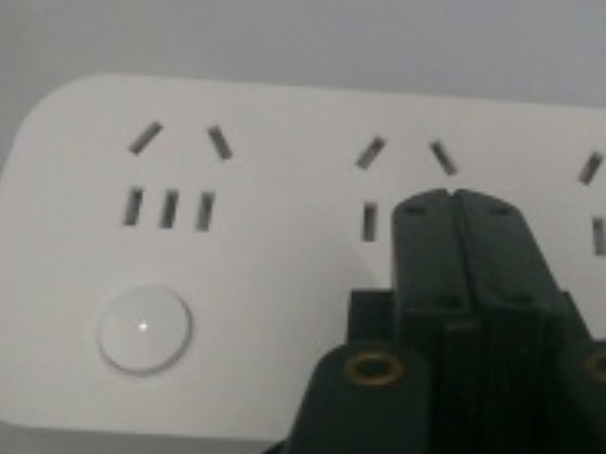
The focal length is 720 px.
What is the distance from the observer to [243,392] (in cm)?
11.8

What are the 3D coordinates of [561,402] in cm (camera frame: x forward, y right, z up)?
(6.6, 2.5, -1.7)

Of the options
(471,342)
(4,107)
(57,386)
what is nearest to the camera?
(471,342)

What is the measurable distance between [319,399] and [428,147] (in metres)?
0.08

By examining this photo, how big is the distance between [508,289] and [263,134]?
74 millimetres

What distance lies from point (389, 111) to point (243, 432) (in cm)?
6.5

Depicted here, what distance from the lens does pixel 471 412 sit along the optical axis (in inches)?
2.87

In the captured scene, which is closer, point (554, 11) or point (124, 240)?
point (124, 240)

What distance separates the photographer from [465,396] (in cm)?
7.3

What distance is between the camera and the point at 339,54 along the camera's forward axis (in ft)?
0.60

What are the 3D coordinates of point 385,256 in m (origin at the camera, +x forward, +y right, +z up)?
(0.127, 0.015, -0.005)

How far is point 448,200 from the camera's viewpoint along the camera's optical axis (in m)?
0.09

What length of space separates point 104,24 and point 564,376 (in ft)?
0.52

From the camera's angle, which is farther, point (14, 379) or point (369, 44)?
point (369, 44)

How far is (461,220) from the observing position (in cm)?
8.7

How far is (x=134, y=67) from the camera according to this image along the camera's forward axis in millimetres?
183

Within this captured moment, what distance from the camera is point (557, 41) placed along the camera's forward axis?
183 mm

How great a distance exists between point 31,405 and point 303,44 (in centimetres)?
10.9

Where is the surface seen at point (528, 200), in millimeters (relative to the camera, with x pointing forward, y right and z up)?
(130, 42, 5)

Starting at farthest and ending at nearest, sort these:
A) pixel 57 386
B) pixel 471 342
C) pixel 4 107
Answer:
1. pixel 4 107
2. pixel 57 386
3. pixel 471 342

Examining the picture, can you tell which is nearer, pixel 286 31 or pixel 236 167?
pixel 236 167

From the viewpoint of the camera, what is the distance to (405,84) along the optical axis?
179mm
